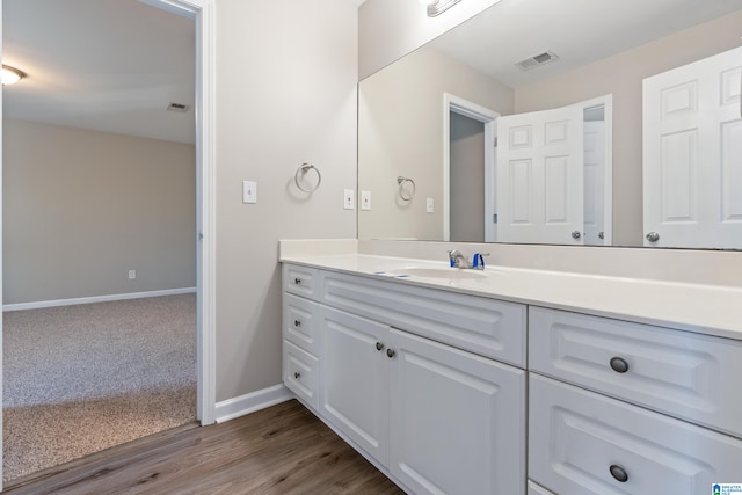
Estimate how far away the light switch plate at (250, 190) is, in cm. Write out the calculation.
Edge pixels: (249, 180), (249, 204)
Actual size: about 12.3 cm
Size in the image = 204 - 180 = 24 px
Focal length: about 340 px
Distance from the camera = focal length * actual size / size in the image = 340 * 12.3 / 24 = 174.2 cm
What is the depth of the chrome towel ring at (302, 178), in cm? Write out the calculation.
Edge pixels: (307, 163), (307, 193)
Actual size: about 17.8 cm
Size in the image = 193 - 163 = 30 px
Distance from the camera = focal length * actual size / size in the image = 340 * 17.8 / 30 = 201.7 cm
